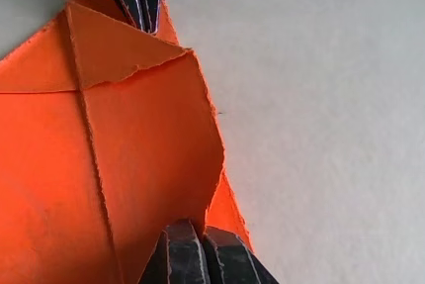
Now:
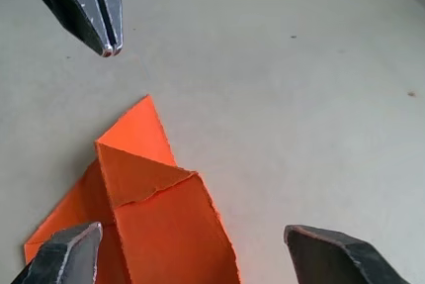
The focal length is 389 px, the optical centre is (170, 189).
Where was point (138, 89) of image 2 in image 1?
out of view
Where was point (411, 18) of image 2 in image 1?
out of view
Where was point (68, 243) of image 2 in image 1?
on the gripper
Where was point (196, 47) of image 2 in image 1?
out of view
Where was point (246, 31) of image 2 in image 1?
out of view
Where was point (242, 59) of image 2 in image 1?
out of view
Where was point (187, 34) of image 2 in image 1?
out of view
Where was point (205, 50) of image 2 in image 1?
out of view
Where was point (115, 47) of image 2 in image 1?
out of view
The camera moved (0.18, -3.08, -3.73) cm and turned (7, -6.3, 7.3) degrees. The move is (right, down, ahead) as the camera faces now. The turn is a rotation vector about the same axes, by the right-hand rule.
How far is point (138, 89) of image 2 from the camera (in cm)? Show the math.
In image 1: out of view, so can't triangulate
Depth by eye ≈ 21.2 cm
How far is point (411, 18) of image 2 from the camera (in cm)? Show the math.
In image 1: out of view, so can't triangulate
Depth by eye ≈ 24.9 cm
